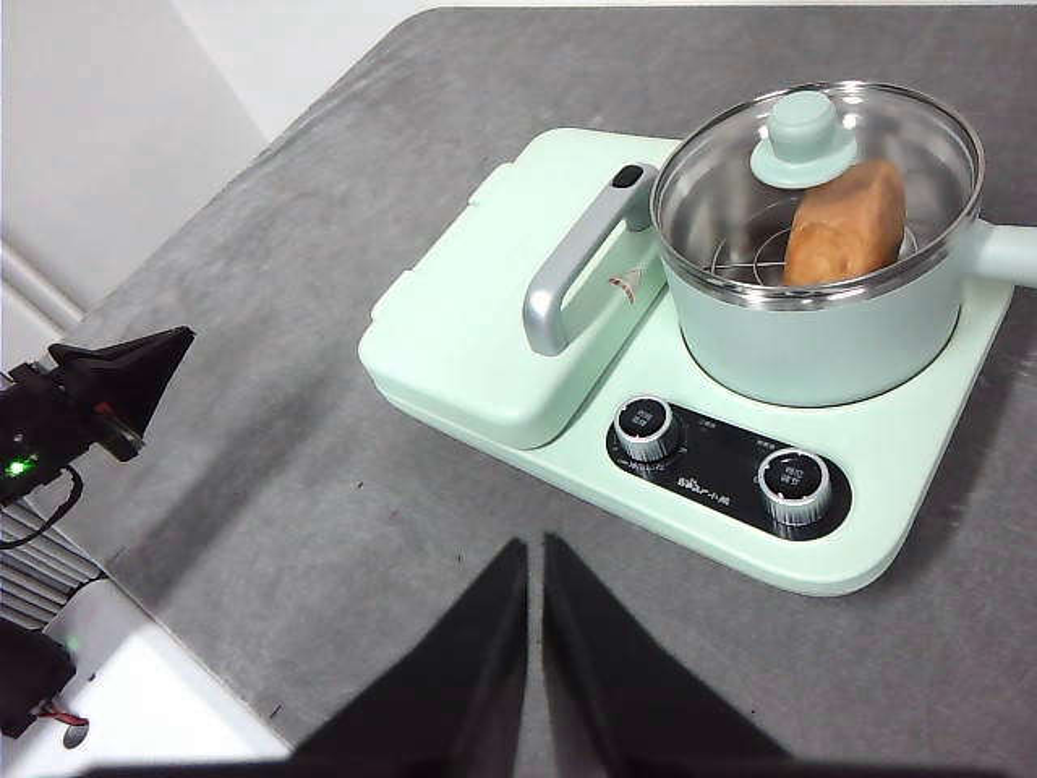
1. Could you tell me whether the mint-green knob would fit into a gap 97 millimeters wide?
yes
2. i need the depth for the mint-green knob
Report lengths in millimetres.
346 millimeters, roughly.
3. what is distance between the mint-green knob at <807, 149> and the orange-brown potato at <848, 226>
Report lengths in millimetres.
That's roughly 43 millimeters.
